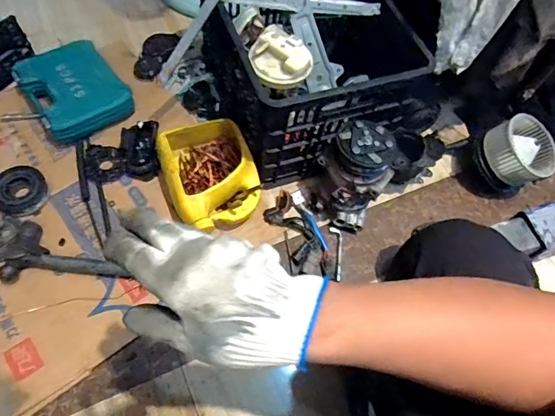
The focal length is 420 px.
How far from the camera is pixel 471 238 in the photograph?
0.43 metres

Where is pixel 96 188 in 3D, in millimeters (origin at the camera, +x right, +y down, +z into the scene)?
(-393, -41, 901)

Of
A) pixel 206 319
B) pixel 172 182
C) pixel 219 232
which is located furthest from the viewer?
pixel 219 232

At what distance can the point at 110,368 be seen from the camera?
731 mm

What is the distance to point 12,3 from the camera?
4.118 ft

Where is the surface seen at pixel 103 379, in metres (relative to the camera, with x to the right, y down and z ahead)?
(-0.305, 0.301, 0.725)

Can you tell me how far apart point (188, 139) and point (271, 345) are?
2.369 ft

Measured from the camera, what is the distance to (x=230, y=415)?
73.0 centimetres

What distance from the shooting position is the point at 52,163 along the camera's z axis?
917 mm

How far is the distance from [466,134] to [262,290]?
96.3 centimetres

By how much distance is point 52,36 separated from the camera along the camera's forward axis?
1158 mm

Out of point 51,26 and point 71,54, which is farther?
point 51,26

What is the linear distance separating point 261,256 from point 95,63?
0.92 metres

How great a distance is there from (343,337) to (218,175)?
667mm

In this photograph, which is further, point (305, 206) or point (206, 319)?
point (305, 206)

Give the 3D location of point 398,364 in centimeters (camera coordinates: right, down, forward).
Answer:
(8.3, 10.8, 29.2)

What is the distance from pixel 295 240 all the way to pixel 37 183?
570mm

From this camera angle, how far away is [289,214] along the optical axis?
2.998 ft

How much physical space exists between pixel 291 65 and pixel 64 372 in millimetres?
680

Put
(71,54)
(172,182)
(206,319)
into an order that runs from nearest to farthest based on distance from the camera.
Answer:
(206,319), (172,182), (71,54)

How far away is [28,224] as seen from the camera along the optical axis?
82.0cm

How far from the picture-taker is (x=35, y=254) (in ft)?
2.61

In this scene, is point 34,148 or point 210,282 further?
point 34,148
